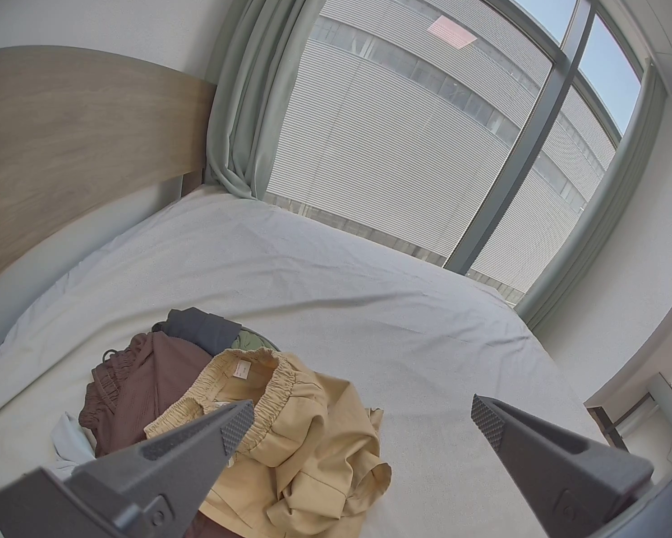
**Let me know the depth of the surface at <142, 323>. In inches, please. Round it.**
Approximately 15 in.

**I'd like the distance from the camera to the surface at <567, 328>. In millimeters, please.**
Somewhere near 1338 mm.

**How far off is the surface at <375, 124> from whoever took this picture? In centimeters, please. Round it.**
Approximately 110 cm.

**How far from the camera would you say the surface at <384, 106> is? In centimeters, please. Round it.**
105 cm.

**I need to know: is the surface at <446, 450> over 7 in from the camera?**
yep

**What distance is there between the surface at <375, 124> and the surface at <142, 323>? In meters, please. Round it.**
approx 1.25 m

